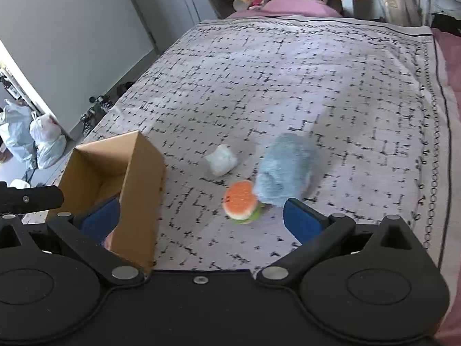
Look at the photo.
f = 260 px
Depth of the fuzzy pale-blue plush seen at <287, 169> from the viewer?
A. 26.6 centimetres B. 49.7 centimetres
A.

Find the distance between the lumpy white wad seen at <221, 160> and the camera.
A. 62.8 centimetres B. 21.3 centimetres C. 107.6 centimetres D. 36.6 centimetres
D.

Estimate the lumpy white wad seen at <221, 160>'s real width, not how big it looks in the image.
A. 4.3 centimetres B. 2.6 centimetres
A.

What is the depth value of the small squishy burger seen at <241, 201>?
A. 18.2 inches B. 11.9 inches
B.

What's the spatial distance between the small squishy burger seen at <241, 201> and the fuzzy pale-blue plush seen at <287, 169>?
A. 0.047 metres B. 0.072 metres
B.

